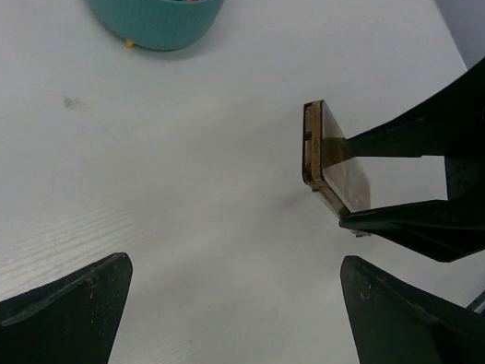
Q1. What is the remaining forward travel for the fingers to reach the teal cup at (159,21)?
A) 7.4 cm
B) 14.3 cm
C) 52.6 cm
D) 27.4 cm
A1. D

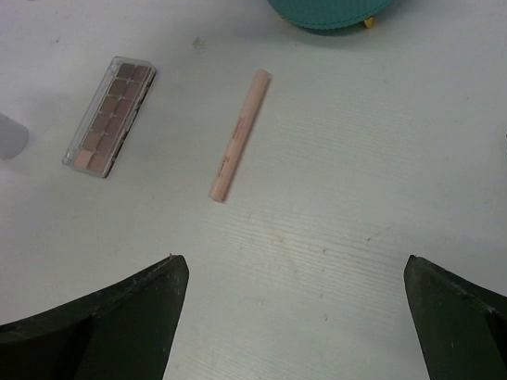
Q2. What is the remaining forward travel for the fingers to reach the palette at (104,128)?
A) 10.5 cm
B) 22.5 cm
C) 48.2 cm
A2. B

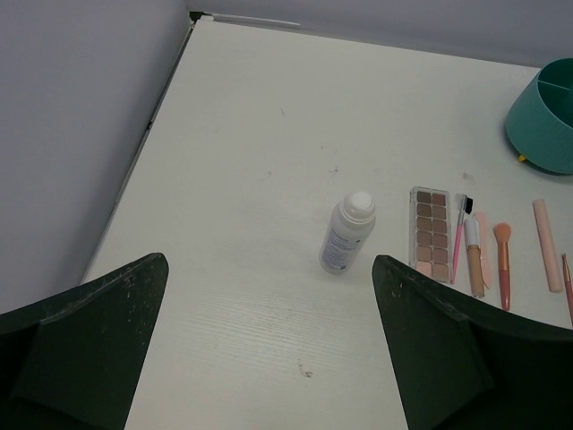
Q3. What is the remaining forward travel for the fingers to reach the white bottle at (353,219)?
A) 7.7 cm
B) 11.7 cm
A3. B

